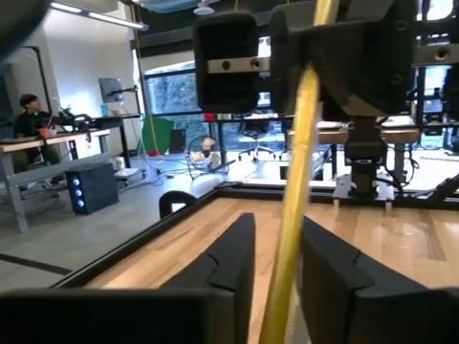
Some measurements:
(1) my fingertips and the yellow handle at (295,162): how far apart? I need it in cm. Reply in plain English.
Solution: The yellow handle at (295,162) is located 2.7 cm from the end effector's fingertips.
